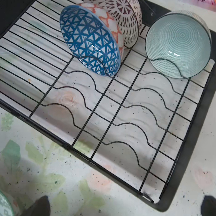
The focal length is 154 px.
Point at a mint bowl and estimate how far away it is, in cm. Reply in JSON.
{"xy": [177, 41], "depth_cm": 27.8}
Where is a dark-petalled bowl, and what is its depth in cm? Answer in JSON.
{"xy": [120, 6], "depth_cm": 29.6}
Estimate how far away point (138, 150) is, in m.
0.273
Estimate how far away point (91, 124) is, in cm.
28.4
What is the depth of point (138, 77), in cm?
29.7
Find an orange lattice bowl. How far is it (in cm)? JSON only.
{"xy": [113, 21], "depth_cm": 22.2}
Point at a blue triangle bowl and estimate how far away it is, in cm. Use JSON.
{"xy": [92, 39], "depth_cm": 29.6}
